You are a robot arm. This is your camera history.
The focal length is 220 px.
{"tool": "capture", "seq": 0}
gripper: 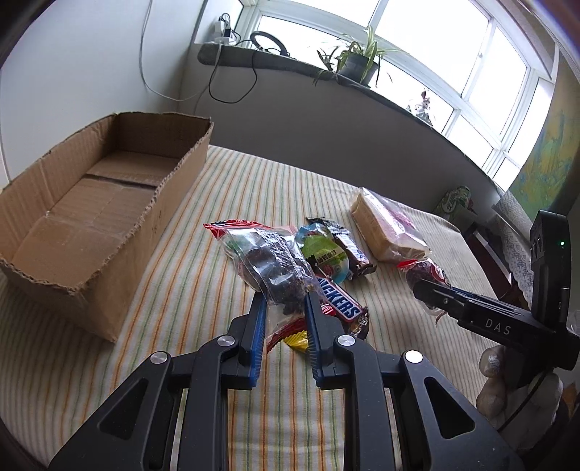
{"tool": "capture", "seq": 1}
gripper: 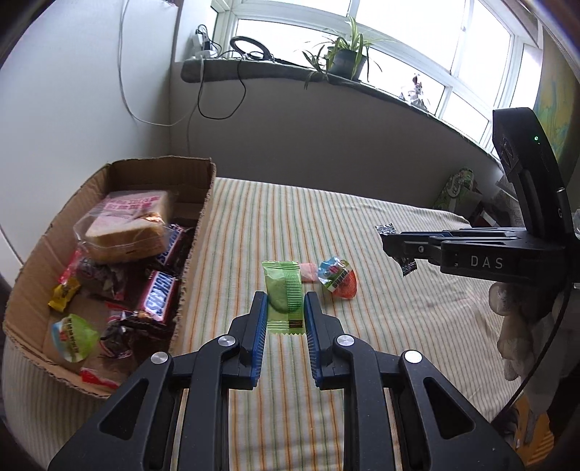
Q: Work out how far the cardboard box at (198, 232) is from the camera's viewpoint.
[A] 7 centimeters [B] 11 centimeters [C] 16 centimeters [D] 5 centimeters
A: C
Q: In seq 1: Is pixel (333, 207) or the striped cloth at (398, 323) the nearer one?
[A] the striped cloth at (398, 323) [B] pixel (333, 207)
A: A
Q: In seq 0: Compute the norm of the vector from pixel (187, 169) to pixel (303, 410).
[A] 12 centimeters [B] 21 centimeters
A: B
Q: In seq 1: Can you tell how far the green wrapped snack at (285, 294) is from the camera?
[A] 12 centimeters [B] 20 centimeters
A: A
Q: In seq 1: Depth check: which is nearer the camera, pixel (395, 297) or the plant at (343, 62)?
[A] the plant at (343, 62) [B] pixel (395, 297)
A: B
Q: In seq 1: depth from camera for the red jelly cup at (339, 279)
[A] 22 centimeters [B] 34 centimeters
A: A
